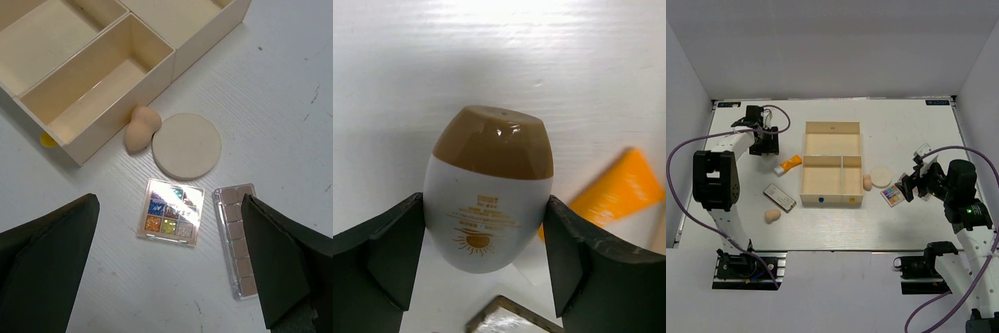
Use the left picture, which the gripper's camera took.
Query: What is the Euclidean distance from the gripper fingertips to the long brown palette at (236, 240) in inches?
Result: 7.9 inches in a straight line.
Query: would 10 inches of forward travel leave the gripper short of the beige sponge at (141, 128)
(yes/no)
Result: No.
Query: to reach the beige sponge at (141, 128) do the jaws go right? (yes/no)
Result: No.
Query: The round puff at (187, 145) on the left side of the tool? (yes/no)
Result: No.
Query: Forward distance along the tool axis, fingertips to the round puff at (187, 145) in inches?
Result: About 6.4 inches.
